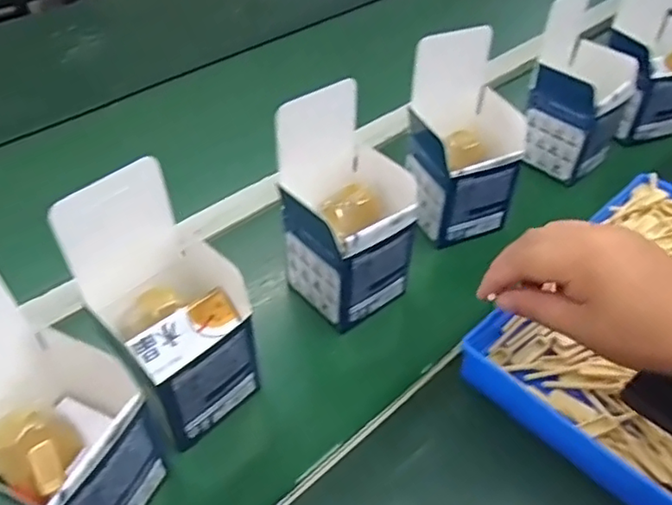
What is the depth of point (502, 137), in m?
0.53
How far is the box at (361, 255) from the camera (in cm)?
50.5
